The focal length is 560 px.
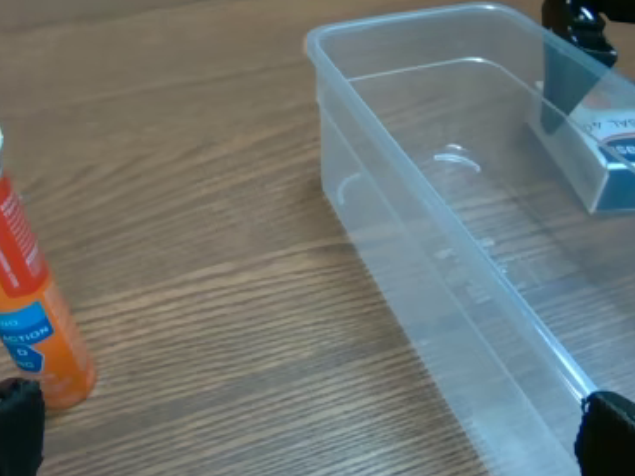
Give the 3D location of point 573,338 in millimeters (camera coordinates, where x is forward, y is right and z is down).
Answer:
(281, 127, 50)

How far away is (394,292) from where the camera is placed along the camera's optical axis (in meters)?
0.281

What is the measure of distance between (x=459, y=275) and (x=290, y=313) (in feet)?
0.376

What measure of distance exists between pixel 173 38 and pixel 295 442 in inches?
15.67

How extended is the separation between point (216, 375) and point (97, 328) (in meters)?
0.068

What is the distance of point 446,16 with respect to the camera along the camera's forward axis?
31.7 centimetres

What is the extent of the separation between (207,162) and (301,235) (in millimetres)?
94

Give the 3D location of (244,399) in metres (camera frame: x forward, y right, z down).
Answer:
(0.256, -0.033, 0.073)

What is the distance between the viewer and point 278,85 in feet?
1.480

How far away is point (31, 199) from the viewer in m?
0.349

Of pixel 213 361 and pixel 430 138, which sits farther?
pixel 430 138

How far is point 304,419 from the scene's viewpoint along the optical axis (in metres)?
0.250

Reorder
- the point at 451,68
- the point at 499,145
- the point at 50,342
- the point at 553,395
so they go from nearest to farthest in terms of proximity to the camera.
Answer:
the point at 553,395, the point at 50,342, the point at 451,68, the point at 499,145

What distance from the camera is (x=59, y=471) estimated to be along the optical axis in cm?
23.2

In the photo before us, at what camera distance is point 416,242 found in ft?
0.757

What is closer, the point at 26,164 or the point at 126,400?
the point at 126,400

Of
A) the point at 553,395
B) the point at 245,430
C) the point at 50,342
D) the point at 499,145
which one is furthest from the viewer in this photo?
the point at 499,145

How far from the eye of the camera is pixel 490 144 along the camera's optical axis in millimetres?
364

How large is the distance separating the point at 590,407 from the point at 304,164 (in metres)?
0.298

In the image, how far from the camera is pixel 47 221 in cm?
33.6

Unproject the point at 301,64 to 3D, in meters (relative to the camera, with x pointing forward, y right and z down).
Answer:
(0.475, -0.014, -0.149)

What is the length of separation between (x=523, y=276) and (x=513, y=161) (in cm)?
8.3

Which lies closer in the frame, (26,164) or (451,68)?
(451,68)
